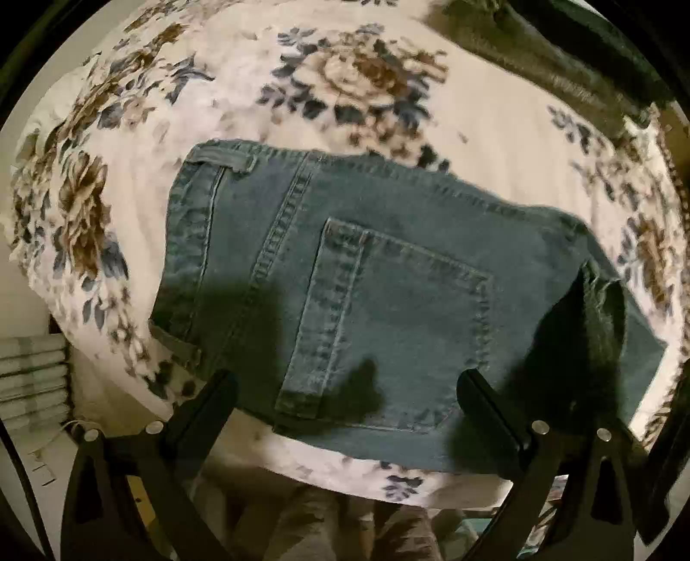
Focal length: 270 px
How far would I have to move to get from the floral bedspread at [496, 130] to the spot at pixel [401, 402] in a straight line?
Answer: 26.8 centimetres
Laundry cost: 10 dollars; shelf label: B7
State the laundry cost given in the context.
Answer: The laundry cost is 10 dollars.
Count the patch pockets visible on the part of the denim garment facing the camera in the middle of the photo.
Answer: One pocket
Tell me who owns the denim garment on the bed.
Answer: Can't tell from the photo
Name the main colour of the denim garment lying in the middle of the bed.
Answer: The denim garment is a faded greyish blue.
